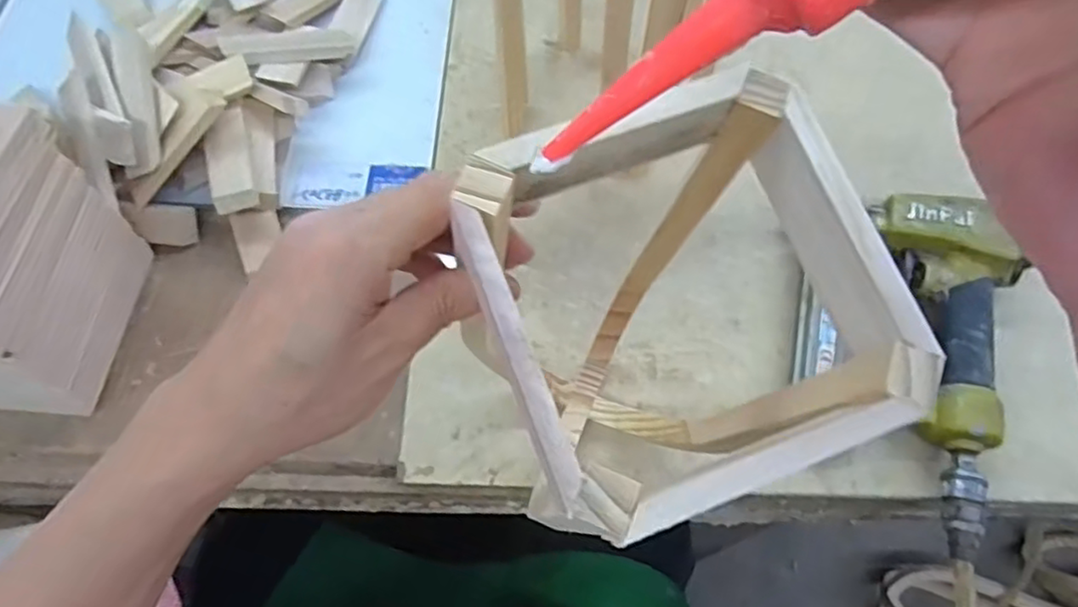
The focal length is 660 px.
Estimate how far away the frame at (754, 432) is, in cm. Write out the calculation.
Edges: (470, 349), (853, 186)
Physical size ≈ 18.8 cm
Apparent size = √((853 − 470)² + (349 − 186)²) = 416 px
Distance = focal length × physical size ÷ apparent size = 660 × 18.8 ÷ 416 = 29.8 cm
